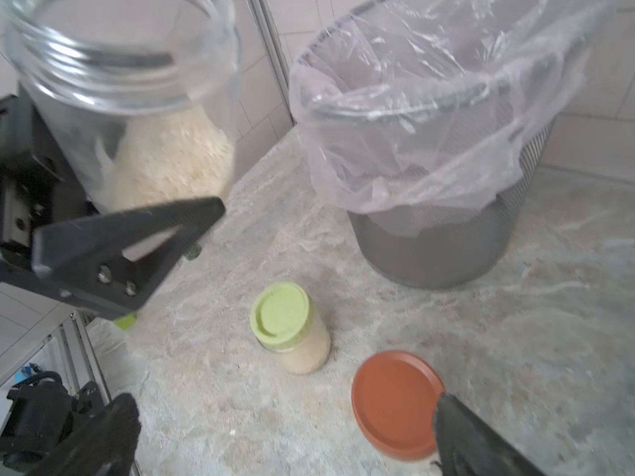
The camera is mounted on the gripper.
Measured against the claw, the rust-red lid at (399, 387) lies right.
The pale green lid at (282, 309) sits 286mm from the gripper's fingertips.
